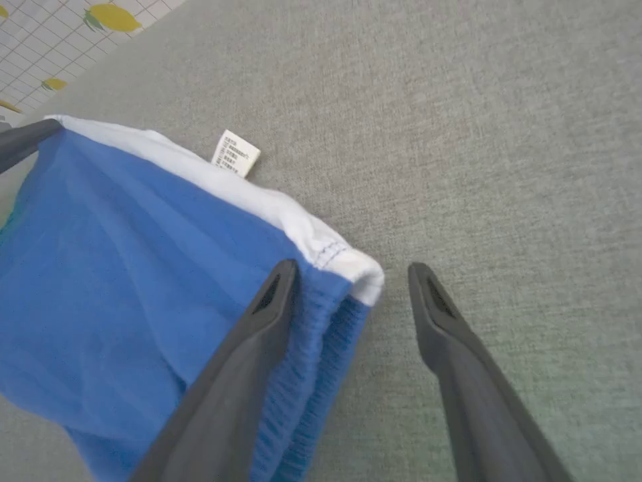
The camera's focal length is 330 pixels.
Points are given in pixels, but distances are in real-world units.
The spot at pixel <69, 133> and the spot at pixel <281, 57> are 19.0 cm apart.
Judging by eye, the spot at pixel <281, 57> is 18.6 cm from the camera.
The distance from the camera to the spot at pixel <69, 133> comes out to 26.1 cm.
